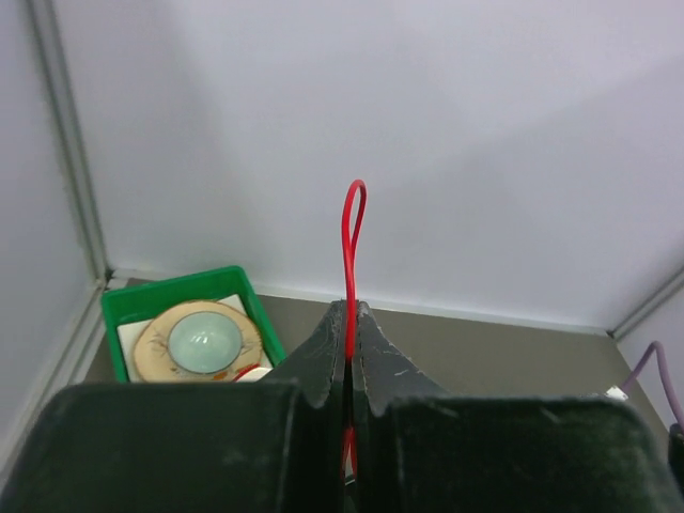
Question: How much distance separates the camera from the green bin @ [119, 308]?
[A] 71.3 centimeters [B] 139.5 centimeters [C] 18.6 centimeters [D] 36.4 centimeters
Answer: [A]

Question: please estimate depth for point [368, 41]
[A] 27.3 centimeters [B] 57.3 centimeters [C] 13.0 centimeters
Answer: [B]

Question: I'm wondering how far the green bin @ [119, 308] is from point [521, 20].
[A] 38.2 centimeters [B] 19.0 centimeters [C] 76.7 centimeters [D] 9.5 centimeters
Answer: [C]

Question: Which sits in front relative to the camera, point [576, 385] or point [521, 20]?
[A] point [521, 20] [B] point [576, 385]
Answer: [A]

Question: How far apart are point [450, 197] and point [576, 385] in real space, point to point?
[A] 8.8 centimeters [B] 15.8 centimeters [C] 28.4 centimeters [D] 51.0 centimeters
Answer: [D]

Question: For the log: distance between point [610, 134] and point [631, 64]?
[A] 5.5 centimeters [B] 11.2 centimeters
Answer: [B]

